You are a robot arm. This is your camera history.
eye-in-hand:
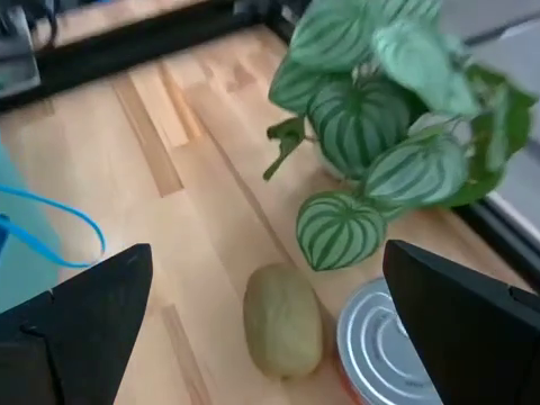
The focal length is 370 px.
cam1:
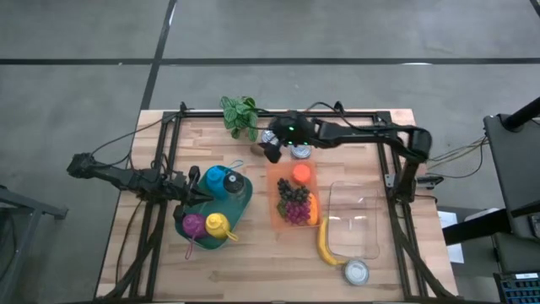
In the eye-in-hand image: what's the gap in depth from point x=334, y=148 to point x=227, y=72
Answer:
17.6 centimeters
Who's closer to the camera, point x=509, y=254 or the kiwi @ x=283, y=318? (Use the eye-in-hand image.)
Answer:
The kiwi @ x=283, y=318
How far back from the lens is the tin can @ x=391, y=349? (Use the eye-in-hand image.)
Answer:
21.8 centimeters
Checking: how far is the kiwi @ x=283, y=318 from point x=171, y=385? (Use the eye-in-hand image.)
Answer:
9.0 centimeters
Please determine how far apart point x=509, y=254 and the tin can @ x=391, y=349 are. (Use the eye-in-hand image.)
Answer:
12.4 centimeters
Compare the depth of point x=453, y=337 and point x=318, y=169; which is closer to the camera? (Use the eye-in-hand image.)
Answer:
Point x=453, y=337
